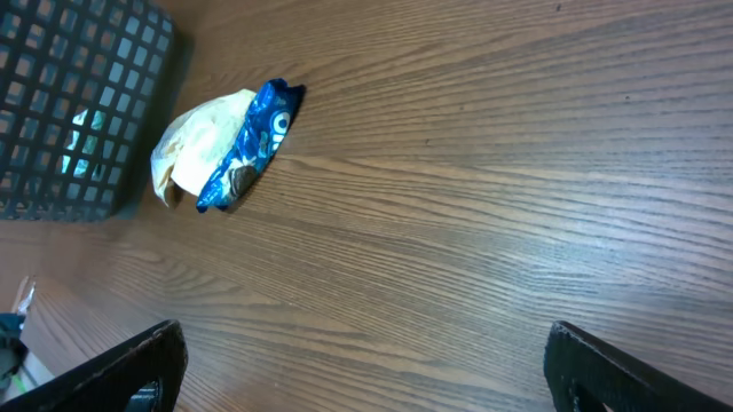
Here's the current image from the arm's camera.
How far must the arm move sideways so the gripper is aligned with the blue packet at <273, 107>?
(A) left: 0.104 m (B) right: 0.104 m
A
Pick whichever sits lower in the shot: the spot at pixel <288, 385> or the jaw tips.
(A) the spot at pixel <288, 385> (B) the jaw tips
A
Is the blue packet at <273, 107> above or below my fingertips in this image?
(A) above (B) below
A
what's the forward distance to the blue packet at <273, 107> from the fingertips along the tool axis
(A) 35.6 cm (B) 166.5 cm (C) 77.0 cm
A
